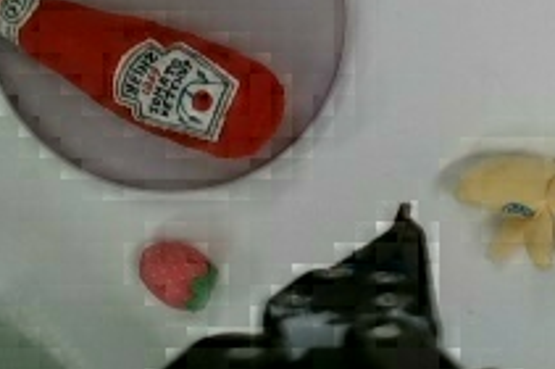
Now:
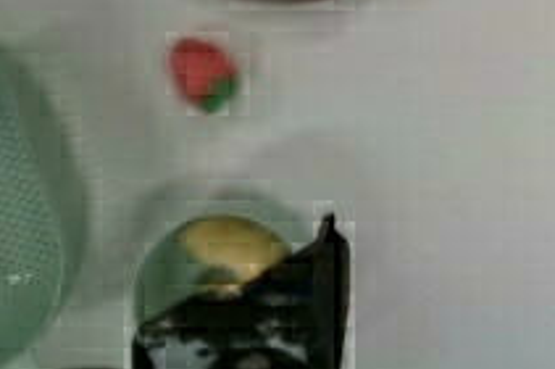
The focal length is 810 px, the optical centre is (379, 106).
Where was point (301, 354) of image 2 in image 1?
on the gripper
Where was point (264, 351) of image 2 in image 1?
on the gripper
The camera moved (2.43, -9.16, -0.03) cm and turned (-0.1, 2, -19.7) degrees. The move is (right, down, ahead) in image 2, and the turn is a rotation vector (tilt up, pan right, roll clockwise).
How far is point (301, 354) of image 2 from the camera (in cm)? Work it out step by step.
Match in image 1: it moves with the camera, so can't triangulate
Depth by eye ≈ 10.9 cm
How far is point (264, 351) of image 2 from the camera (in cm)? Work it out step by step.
Match in image 1: it moves with the camera, so can't triangulate
Depth by eye ≈ 10.1 cm
